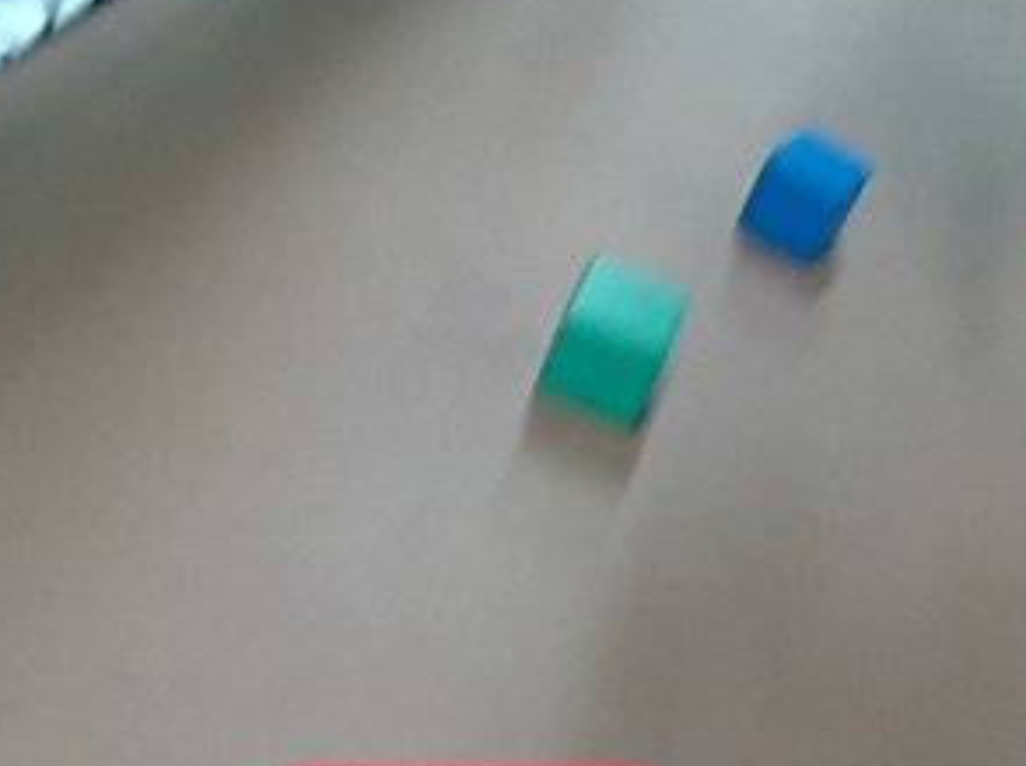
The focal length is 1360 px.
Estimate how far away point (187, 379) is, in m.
0.551
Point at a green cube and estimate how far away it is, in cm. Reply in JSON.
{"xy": [625, 316], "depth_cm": 59.0}
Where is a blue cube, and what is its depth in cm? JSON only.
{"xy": [810, 180], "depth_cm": 73.6}
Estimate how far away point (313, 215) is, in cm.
65.1
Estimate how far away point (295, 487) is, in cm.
53.2
